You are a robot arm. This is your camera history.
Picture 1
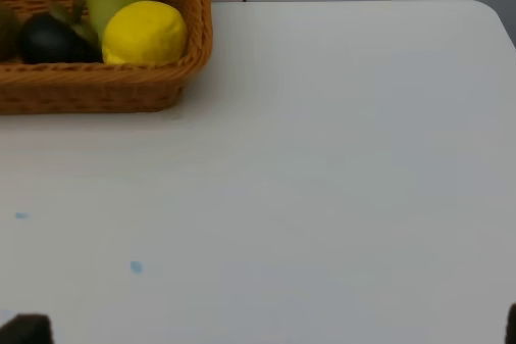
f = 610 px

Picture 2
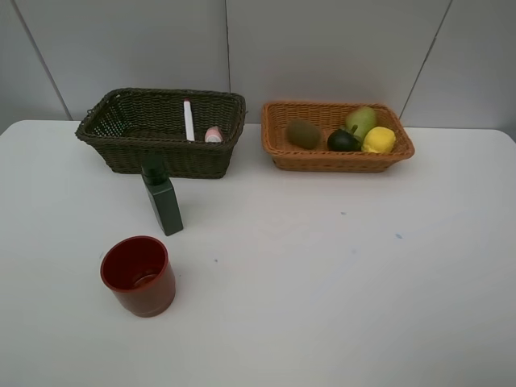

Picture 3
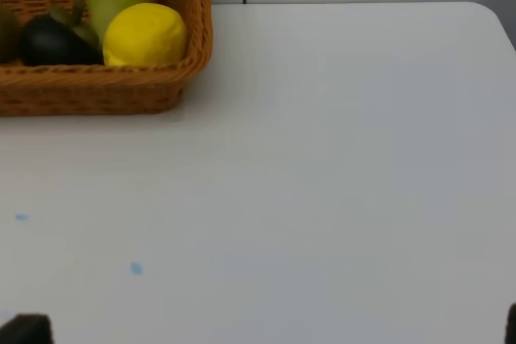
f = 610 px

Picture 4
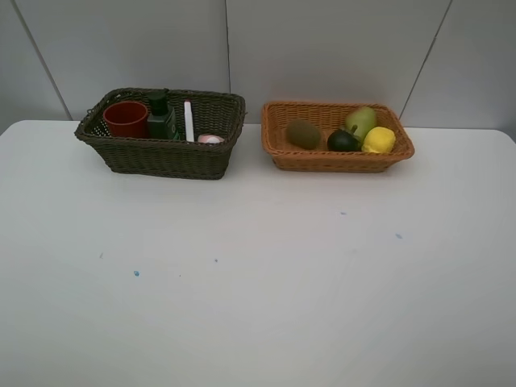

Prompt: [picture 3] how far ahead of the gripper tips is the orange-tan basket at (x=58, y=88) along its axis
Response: 37.6 cm

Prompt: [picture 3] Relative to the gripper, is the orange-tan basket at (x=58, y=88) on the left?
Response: yes

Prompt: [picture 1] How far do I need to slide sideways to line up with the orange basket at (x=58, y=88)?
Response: left: 16.5 cm

